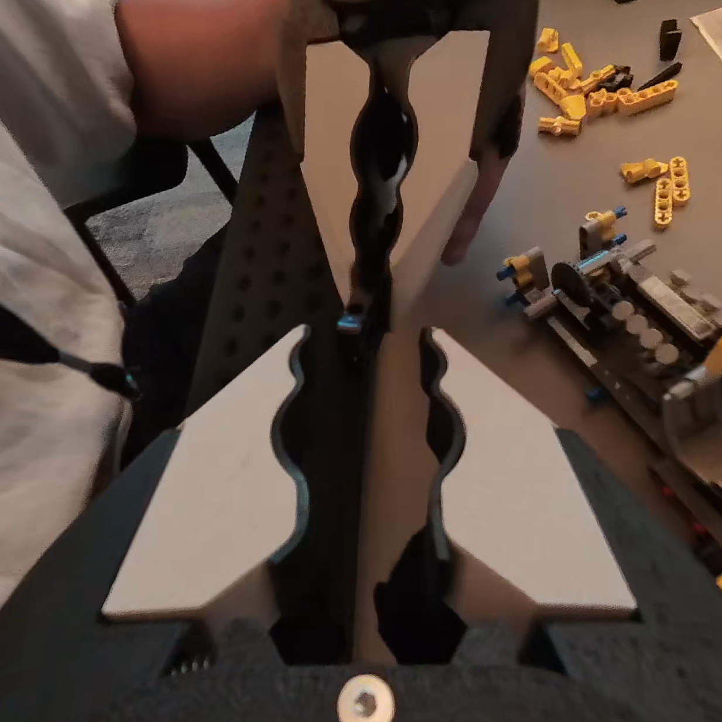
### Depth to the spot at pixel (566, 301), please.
8.8 inches

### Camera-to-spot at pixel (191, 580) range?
2.6 inches

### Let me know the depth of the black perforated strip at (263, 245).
11.3 inches

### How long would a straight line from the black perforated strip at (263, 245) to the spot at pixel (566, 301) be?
6.8 inches

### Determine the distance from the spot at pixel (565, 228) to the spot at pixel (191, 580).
10.4 inches

